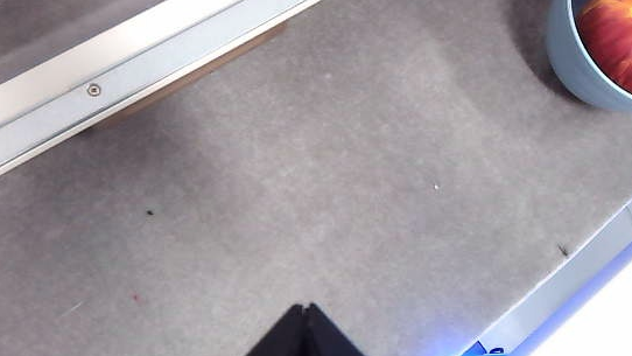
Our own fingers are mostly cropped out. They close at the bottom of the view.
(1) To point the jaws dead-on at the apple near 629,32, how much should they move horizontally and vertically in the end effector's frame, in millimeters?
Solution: It's 212 millimeters right and 61 millimeters up in the gripper's frame.
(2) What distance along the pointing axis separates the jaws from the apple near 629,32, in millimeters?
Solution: That'd be 263 millimeters.
